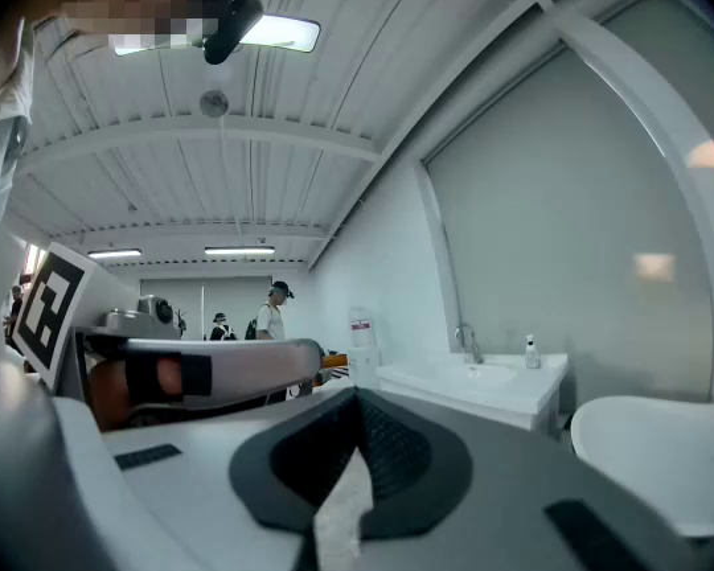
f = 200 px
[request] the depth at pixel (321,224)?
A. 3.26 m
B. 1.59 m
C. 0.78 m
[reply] A
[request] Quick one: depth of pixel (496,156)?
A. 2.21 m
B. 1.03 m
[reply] B
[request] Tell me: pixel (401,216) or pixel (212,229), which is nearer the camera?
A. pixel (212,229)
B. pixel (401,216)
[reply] B
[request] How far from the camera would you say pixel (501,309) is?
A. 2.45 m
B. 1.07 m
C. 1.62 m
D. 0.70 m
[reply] B
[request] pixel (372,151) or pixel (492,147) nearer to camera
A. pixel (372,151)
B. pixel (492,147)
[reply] B
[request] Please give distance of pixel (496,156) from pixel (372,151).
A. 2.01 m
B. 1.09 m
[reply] B
